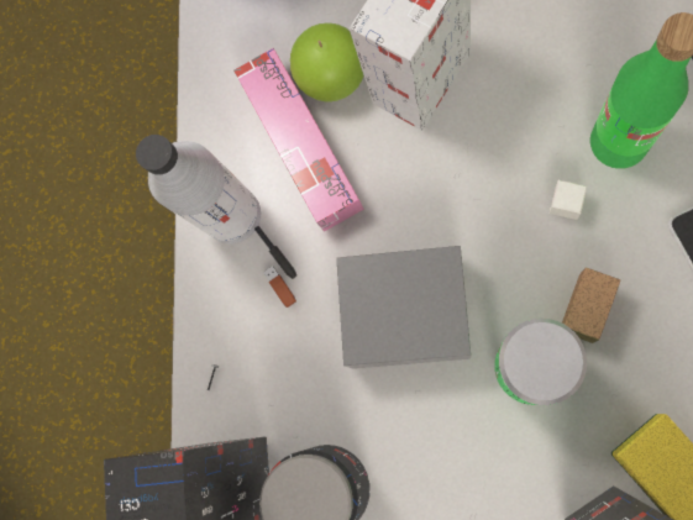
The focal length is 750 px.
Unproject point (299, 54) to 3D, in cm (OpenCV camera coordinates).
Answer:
(-4.6, -20.6, 75.9)

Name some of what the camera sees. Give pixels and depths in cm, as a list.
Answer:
- can (540,362): 62.4 cm
- cube (568,199): 72.7 cm
- box (298,140): 77.2 cm

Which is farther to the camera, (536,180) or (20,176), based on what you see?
(20,176)

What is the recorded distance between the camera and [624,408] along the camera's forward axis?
709mm

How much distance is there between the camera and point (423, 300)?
0.699m

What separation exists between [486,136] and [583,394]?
283 millimetres

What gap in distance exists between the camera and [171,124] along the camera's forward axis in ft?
5.211

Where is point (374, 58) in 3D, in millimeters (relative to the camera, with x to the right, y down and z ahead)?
(26, -181, 678)

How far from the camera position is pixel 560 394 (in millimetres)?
616

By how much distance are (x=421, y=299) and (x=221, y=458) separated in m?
0.230

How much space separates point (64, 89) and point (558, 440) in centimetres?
134.3

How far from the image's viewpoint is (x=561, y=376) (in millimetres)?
619

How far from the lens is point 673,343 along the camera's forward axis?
0.713 meters

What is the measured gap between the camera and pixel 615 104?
64.1 centimetres

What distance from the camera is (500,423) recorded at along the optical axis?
28.55 inches

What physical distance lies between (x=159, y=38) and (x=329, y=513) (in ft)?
4.171

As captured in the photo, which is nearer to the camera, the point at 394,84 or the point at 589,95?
the point at 394,84

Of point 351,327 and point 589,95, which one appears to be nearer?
point 351,327
